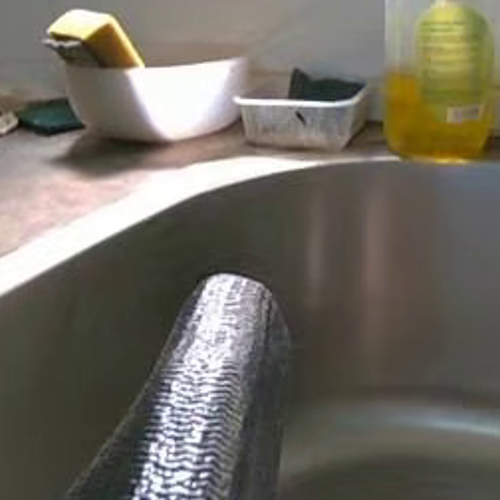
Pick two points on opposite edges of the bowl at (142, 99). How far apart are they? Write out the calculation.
Actual size ≈ 12.1 cm
Endpoints: (72, 106), (243, 90)
Apparent size = √((243 - 72)² + (106 - 90)²) = 172 px
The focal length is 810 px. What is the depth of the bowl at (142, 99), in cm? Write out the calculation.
Depth = focal length × actual size / apparent size = 810 × 12.1 / 172 = 57.0 cm
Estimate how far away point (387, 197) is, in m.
0.524
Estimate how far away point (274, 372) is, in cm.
9.0
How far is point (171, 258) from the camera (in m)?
0.447
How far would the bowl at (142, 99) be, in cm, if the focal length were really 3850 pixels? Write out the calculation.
Depth = focal length × actual size / apparent size = 3850 × 12.1 / 172 = 270.8 cm
